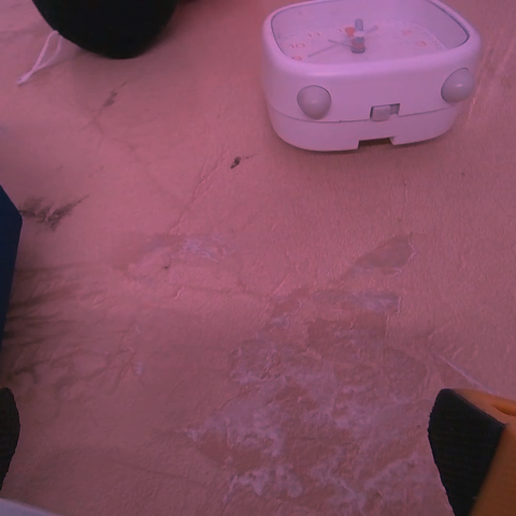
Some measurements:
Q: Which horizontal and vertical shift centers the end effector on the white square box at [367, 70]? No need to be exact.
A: right by 57 mm / up by 67 mm
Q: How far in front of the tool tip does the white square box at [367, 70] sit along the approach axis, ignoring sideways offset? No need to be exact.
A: around 119 mm
